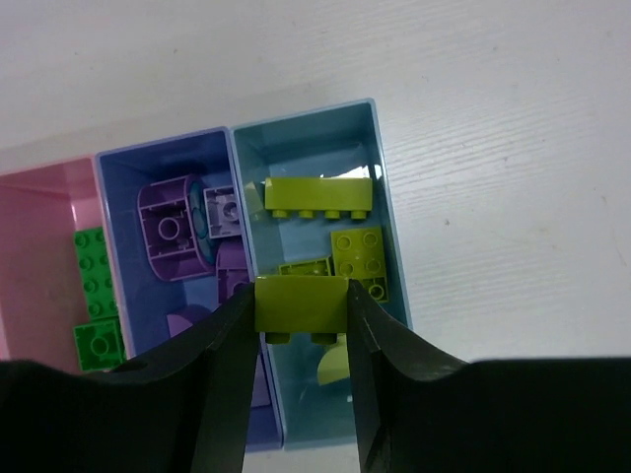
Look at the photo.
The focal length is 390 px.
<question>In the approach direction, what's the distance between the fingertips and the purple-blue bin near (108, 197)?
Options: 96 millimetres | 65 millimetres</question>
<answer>65 millimetres</answer>
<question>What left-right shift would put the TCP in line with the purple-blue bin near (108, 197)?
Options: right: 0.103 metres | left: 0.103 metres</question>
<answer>left: 0.103 metres</answer>
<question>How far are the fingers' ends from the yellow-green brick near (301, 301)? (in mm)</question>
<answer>12 millimetres</answer>
